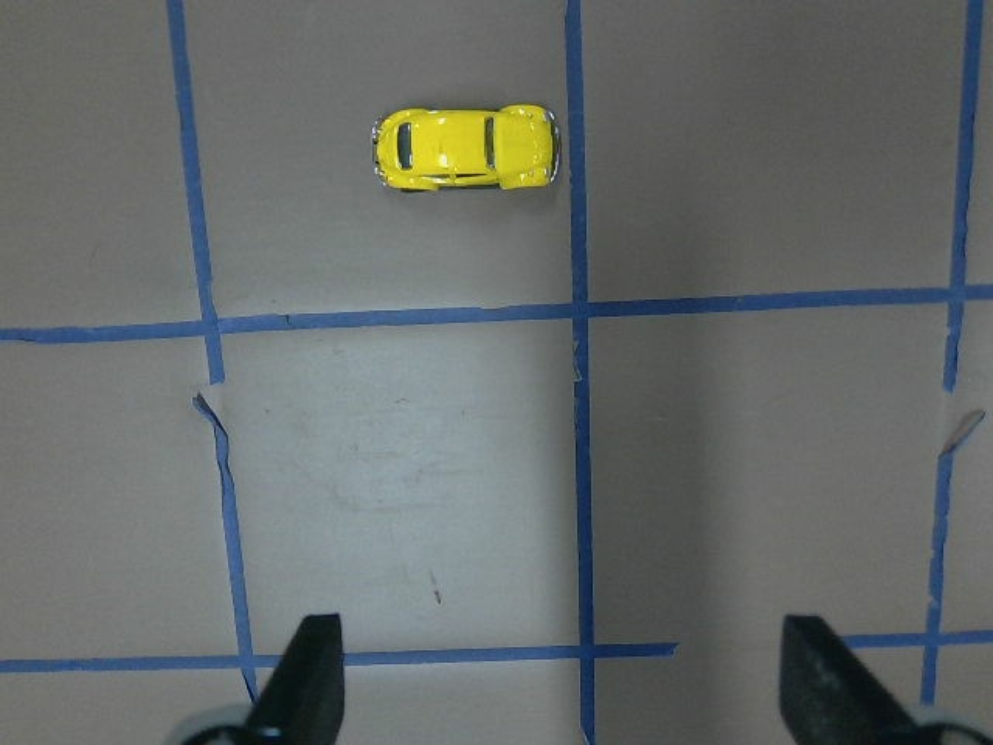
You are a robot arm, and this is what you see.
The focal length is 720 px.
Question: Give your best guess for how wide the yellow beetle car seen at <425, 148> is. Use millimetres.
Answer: 43 millimetres

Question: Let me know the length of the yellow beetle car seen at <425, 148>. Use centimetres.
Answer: 11.2 centimetres

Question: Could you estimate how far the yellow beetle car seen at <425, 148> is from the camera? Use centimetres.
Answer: 41.8 centimetres

